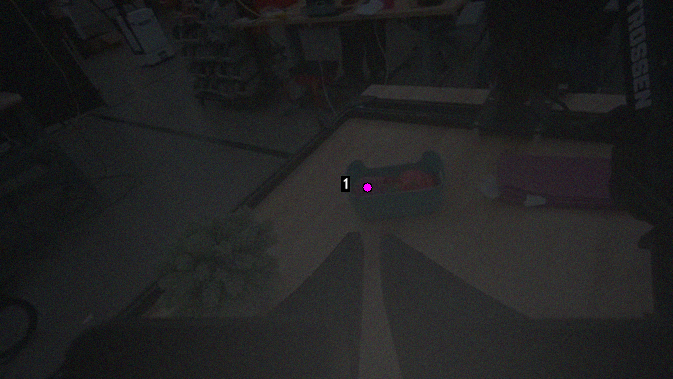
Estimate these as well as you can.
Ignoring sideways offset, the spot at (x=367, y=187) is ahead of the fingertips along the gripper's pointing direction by 419 millimeters.
